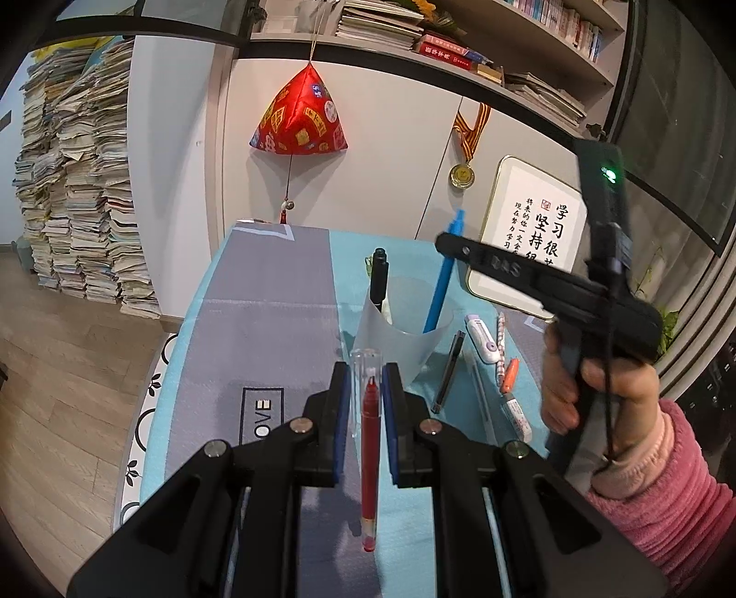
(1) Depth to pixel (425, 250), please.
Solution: about 50.7 cm
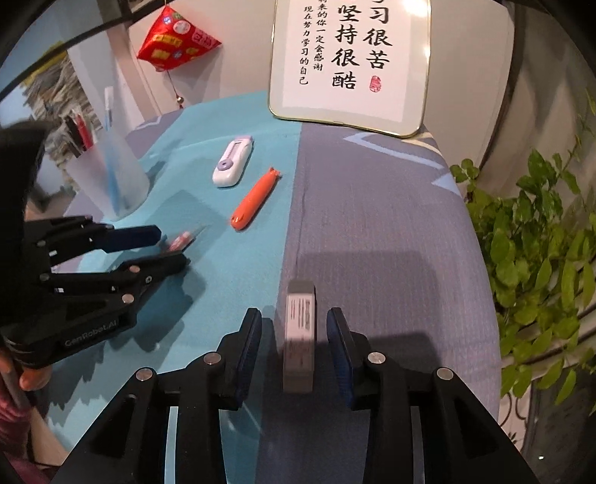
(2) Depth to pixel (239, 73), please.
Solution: about 49.8 cm
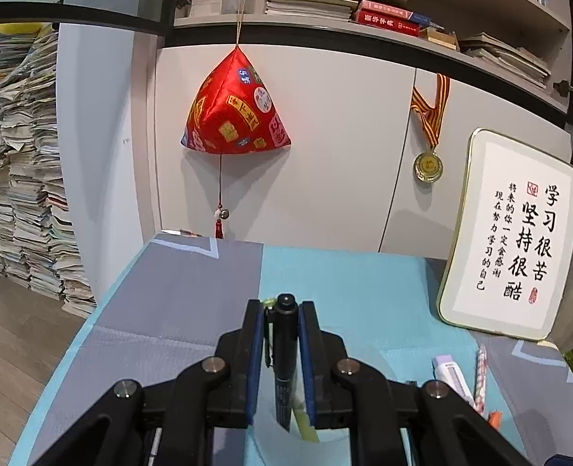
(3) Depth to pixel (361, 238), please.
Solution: about 63.9 cm
